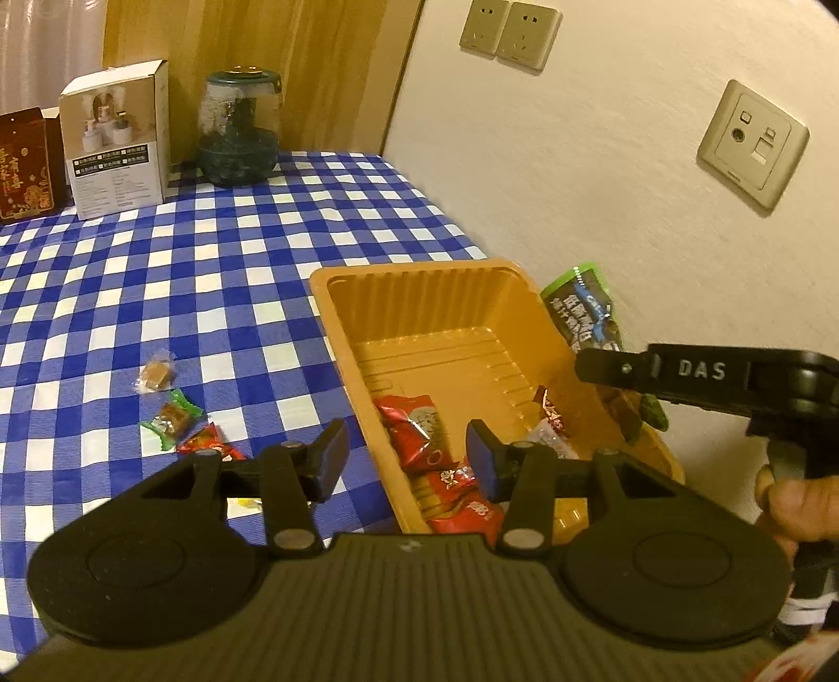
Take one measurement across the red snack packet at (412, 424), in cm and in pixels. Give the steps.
Real span ≈ 5.7 cm
Edge pixels: (401, 397), (432, 470)
Span in pixels = √((432 − 401)² + (470 − 397)²) = 79 px
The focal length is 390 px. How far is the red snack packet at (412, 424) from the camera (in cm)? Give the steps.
Depth = focal length × real span ÷ span in pixels = 390 × 5.7 ÷ 79 = 28.1 cm
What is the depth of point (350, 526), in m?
0.230
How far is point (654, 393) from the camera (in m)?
0.137
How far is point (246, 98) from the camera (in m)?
0.414
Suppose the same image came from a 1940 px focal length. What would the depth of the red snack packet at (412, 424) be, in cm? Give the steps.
Depth = focal length × real span ÷ span in pixels = 1940 × 5.7 ÷ 79 = 140.0 cm
